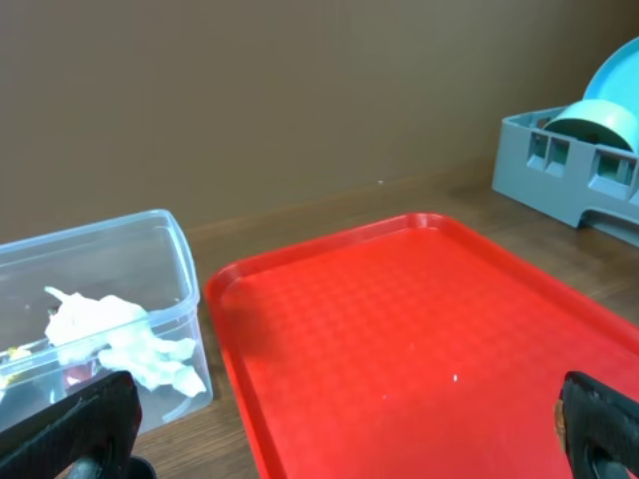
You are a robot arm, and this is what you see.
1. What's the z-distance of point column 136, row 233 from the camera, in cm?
It's 41.2 cm away.
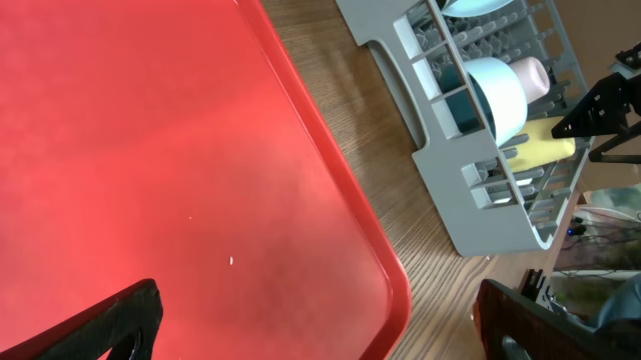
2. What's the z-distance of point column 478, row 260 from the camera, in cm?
It's 47.3 cm away.
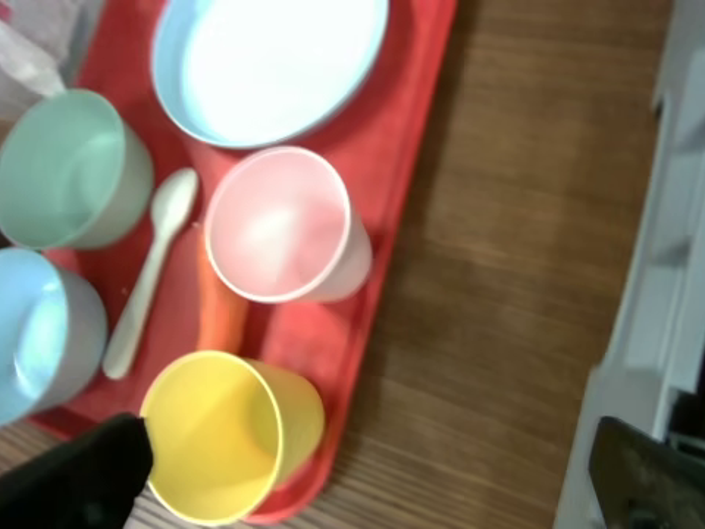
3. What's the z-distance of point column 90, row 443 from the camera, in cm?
It's 7.8 cm away.
